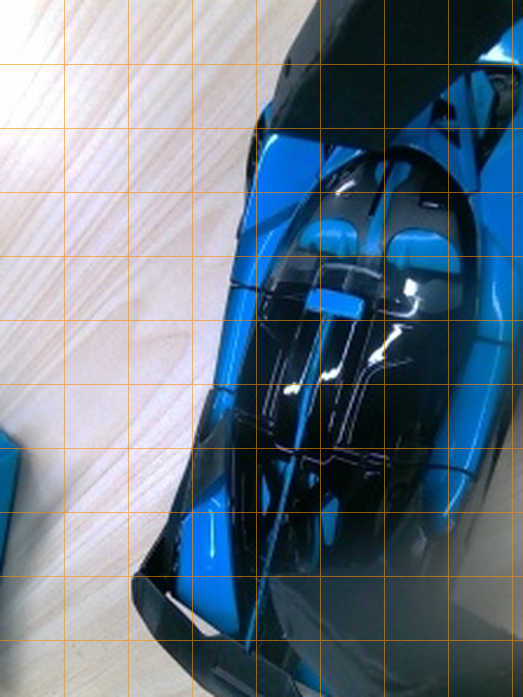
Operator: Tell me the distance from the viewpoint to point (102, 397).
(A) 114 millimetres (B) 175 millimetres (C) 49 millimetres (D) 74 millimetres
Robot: B
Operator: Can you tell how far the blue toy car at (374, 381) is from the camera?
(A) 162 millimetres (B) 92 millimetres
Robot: B
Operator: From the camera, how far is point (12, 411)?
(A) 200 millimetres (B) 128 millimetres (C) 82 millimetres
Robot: A
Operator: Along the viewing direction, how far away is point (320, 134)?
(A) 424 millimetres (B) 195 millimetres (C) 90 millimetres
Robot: C
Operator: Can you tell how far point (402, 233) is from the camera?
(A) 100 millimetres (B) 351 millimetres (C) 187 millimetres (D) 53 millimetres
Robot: A
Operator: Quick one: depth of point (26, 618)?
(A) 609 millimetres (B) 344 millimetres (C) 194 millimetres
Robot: C
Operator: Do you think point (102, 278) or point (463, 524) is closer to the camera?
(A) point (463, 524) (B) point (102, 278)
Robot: A
